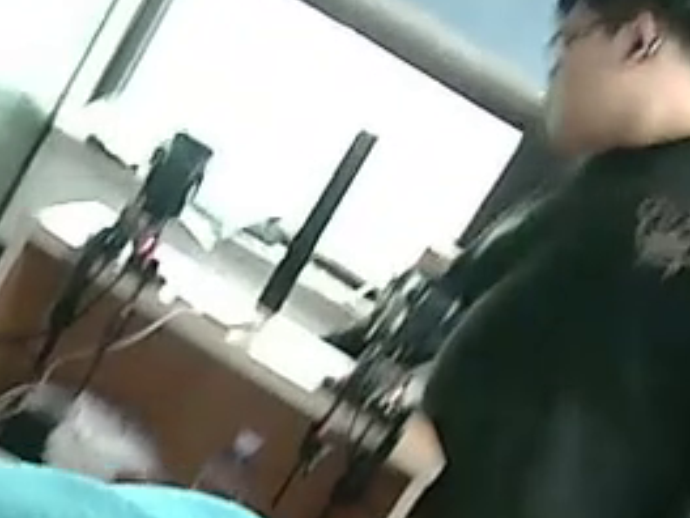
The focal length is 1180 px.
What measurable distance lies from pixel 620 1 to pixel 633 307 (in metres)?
0.39

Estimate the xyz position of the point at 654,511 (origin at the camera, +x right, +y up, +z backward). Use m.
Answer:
(0.354, -0.289, -1.358)

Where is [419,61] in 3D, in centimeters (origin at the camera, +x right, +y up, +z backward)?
(15.2, 40.6, -252.6)

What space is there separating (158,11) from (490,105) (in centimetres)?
74.4

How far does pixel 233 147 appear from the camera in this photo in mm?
2622

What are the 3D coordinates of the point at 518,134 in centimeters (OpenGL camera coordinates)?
(35.9, 25.5, -253.5)

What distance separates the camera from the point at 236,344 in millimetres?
1569

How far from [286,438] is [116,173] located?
47.14 inches

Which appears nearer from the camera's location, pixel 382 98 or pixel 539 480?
pixel 539 480

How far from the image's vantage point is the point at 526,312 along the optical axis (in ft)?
4.65

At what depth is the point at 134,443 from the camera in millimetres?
1573

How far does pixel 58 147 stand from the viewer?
2.60 metres

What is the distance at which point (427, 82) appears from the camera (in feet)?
8.43

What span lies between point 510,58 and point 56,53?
3.015ft

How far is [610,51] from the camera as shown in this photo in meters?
1.49

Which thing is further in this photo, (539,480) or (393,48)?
(393,48)

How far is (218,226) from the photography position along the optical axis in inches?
98.97

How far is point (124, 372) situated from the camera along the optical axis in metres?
1.59

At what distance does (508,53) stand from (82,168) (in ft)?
3.08

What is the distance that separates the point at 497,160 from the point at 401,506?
1.26 meters
